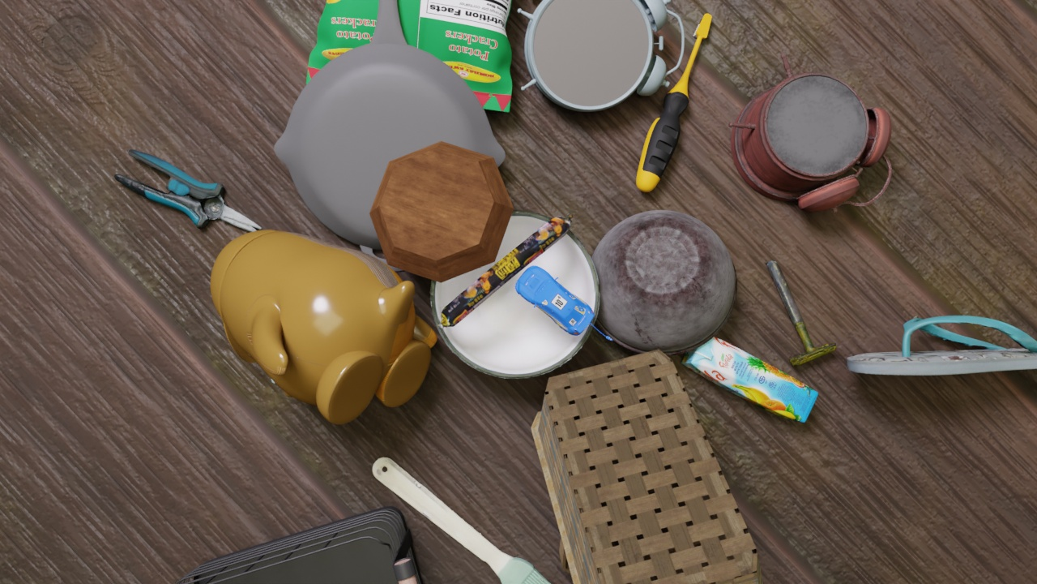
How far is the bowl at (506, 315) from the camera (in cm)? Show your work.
Edges: (454, 355), (583, 246)
Physical size ≈ 16.0 cm
Size in the image = √((583 - 454)² + (355 - 246)²) = 169 px
Focal length ≈ 740 px
Distance from the camera = focal length · physical size / size in the image = 740 · 16.0 / 169 = 70.1 cm
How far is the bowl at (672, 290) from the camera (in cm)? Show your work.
Edges: (598, 281), (736, 281)
Physical size ≈ 12.8 cm
Size in the image = 736 - 598 = 138 px
Distance from the camera = focal length · physical size / size in the image = 740 · 12.8 / 138 = 68.6 cm
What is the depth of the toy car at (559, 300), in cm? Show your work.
Edges: (521, 274), (587, 326)
Physical size ≈ 7.2 cm
Size in the image = √((587 - 521)² + (326 - 274)²) = 84 px
Distance from the camera = focal length · physical size / size in the image = 740 · 7.2 / 84 = 63.4 cm
